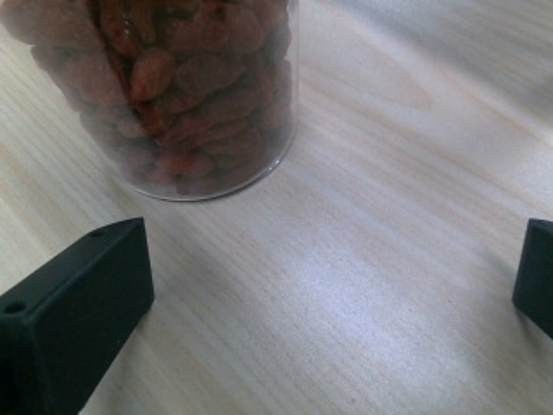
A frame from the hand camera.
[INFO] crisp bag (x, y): crisp bag not visible
